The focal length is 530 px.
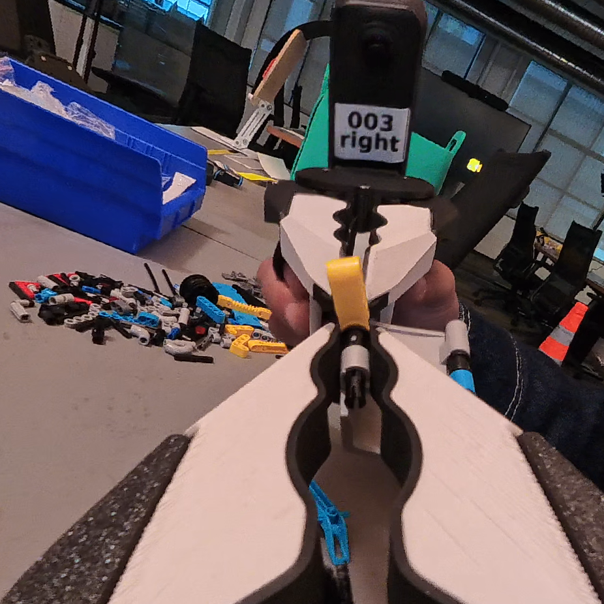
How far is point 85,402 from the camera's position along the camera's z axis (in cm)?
33.0

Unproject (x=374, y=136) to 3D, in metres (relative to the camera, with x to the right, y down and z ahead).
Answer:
(0.041, -0.085, 0.296)

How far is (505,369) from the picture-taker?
336mm

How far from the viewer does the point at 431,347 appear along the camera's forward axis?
0.16 metres

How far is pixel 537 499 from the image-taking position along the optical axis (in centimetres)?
7.4

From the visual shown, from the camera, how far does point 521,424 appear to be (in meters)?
0.33

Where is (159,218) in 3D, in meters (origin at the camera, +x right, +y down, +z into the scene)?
(-0.136, -0.074, 0.563)

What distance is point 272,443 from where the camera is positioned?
3.59 inches

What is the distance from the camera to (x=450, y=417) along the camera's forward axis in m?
0.09

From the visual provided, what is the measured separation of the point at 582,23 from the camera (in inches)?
196.45

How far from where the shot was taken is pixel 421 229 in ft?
0.71
